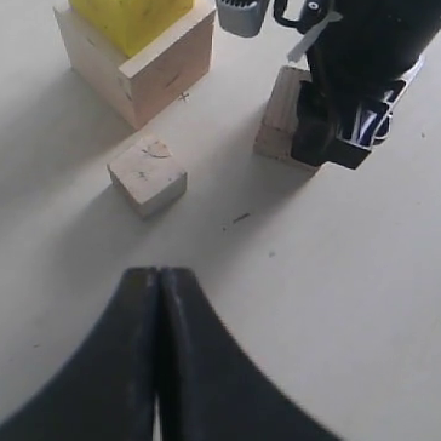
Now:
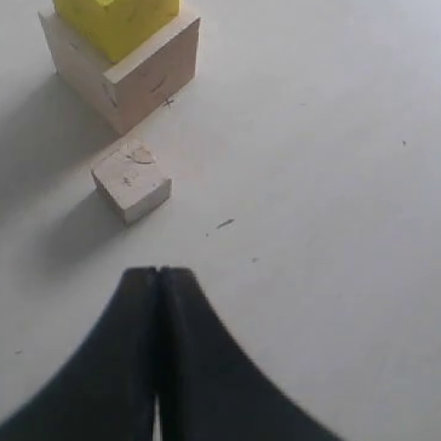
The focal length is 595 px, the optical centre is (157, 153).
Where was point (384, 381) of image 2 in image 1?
[404, 375]
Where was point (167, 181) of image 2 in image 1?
[183, 175]
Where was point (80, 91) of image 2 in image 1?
[95, 86]
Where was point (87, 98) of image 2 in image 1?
[103, 93]
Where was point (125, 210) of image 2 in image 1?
[141, 204]
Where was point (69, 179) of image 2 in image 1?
[85, 174]
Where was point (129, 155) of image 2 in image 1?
[145, 150]
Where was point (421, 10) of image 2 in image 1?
out of view
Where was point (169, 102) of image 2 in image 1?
[184, 96]
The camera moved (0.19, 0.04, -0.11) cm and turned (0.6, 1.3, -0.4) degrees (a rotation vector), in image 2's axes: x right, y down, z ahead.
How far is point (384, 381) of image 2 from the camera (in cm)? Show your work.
Same point in image 1: (404, 375)
Lens distortion: small
With the camera's turn undone = (404, 375) rotated by (-0.6, -1.3, 0.4) degrees = (388, 382)
Parallax in x = 388 − 384 = 4 px, too small to triangulate
Estimated depth ≈ 38.4 cm
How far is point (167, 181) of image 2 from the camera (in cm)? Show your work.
Same point in image 1: (183, 175)
Lens distortion: small
With the camera's turn undone = (183, 175) rotated by (-0.6, -1.3, 0.4) degrees = (169, 181)
Parallax in x = 169 − 167 = 2 px, too small to triangulate
Estimated depth ≈ 40.3 cm
